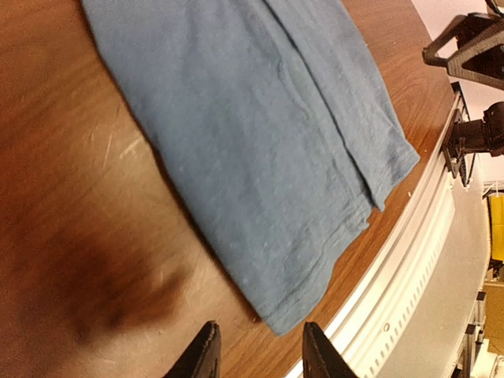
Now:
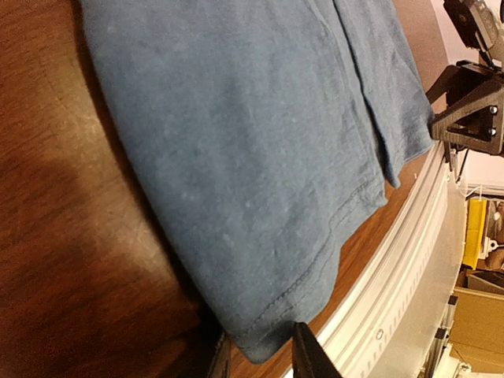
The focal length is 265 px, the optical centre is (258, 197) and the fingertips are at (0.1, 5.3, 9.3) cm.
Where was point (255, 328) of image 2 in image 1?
[276, 312]
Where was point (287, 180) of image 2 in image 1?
[288, 225]
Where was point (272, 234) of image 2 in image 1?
[282, 259]
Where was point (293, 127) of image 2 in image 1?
[289, 191]
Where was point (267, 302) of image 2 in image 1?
[282, 297]
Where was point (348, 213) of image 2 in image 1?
[338, 238]
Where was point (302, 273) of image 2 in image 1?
[302, 279]
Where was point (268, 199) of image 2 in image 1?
[277, 239]
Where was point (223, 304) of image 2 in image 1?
[256, 298]
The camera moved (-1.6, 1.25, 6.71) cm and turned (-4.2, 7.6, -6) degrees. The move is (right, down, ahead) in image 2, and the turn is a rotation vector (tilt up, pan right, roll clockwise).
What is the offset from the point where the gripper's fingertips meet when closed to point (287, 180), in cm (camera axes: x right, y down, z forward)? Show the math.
Match in image 1: (288, 225)
Lens distortion: small
Corrected for the turn = (288, 225) rotated by (4.2, -7.6, 6) degrees = (251, 206)
Parallax in x = 251 - 287 = -36 px
Pixels from centre = 251 - 258 = -7 px
Depth = (focal length * move right - pixels from centre * move ahead) / parallax = (265 * (-1.6) - (-7) * 6.71) / (-36) = (-424 - (-46.97)) / (-36) = -377.03 / (-36) = 10.5 cm
Right of the camera = (x - centre x) * depth / focal length = (287 - 258) * 10.5 / 265 = 1.1 cm
Down from the camera = (y - centre y) * depth / focal length = (180 - 197) * 10.5 / 265 = -0.7 cm
From the fingertips = (right, down, depth) - fingertips = (1.1, -0.7, 10.5) - (0.1, 5.3, 9.3) = (1.0, -6.0, 1.2) cm
Between the fingers? no
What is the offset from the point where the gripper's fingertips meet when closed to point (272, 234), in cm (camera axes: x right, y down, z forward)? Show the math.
Match in image 1: (282, 259)
Lens distortion: small
Corrected for the turn = (282, 259) rotated by (4.2, -7.6, 6) degrees = (241, 239)
Parallax in x = 241 - 272 = -31 px
Pixels from centre = 241 - 258 = -17 px
Depth = (focal length * move right - pixels from centre * move ahead) / parallax = (265 * (-1.6) - (-17) * 6.71) / (-31) = (-424 - (-114.07)) / (-31) = -309.93 / (-31) = 10.0 cm
Right of the camera = (x - centre x) * depth / focal length = (272 - 258) * 10.0 / 265 = 0.5 cm
Down from the camera = (y - centre y) * depth / focal length = (234 - 197) * 10.0 / 265 = 1.4 cm
From the fingertips = (right, down, depth) - fingertips = (0.5, 1.4, 10.0) - (0.1, 5.3, 9.3) = (0.4, -3.9, 0.7) cm
Between the fingers? no
